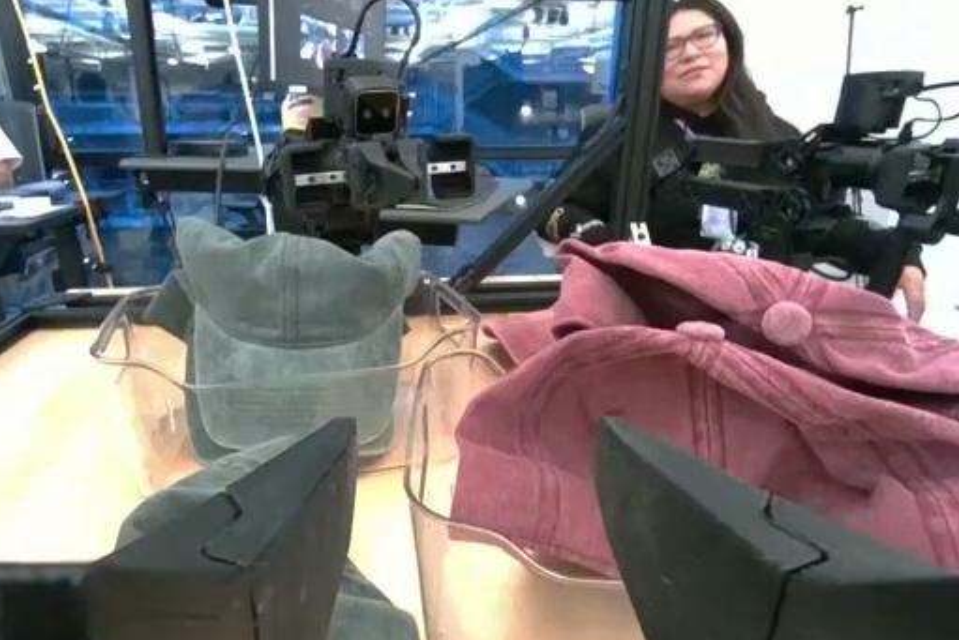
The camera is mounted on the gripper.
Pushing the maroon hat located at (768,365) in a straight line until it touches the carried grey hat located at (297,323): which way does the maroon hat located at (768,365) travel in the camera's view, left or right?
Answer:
Left.
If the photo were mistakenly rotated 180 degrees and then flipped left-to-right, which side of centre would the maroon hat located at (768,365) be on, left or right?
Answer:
Right.
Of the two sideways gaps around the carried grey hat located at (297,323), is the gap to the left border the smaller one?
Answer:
Yes.
